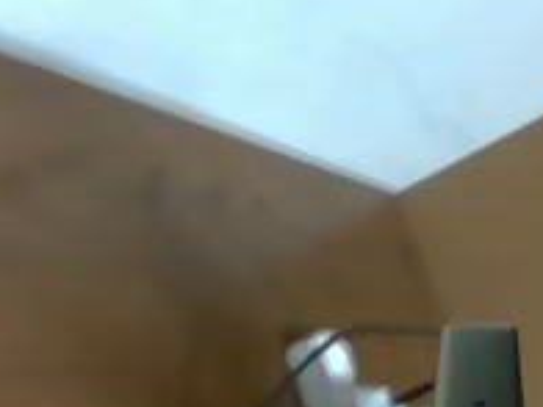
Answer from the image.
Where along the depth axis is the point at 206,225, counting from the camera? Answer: About 0.737 metres.
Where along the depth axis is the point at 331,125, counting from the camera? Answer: About 0.913 metres.
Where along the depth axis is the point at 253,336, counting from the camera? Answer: About 0.714 metres.
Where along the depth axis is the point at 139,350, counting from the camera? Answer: About 0.591 metres.
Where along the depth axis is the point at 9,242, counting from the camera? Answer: About 0.546 metres.
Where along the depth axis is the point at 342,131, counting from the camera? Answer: About 0.940 metres.
